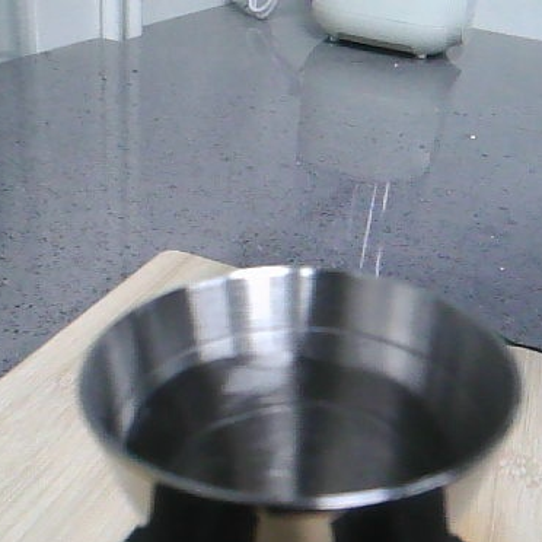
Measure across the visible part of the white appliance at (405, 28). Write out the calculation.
True size ≈ 17.7 cm
Edges: (324, 28), (464, 28)
Apparent size = 464 - 324 = 140 px
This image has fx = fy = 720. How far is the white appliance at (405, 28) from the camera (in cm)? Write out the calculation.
Distance = focal length × true size / apparent size = 720 × 17.7 / 140 = 91.0 cm
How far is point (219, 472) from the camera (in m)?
0.10
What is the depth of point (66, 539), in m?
0.21
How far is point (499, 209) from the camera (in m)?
0.52
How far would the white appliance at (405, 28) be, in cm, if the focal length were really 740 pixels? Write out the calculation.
Distance = focal length × true size / apparent size = 740 × 17.7 / 140 = 93.6 cm
